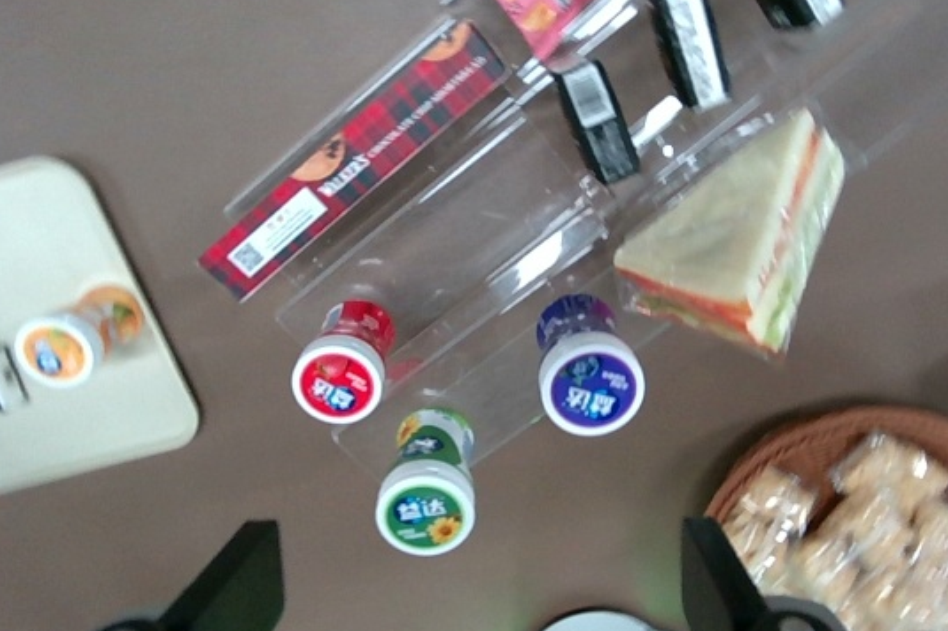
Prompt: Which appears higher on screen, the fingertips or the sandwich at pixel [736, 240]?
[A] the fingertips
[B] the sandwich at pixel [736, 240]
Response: B

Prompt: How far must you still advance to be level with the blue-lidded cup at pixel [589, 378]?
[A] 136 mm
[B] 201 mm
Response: B

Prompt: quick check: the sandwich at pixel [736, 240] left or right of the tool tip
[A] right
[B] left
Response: A

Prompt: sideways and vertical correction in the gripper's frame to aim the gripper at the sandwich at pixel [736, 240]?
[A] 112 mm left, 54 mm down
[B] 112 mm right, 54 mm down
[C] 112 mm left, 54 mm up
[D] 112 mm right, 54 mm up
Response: D

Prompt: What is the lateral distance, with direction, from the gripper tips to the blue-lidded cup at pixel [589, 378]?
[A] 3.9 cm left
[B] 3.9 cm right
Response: B

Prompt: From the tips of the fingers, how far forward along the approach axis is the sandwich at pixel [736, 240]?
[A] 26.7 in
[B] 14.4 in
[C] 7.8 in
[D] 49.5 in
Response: C

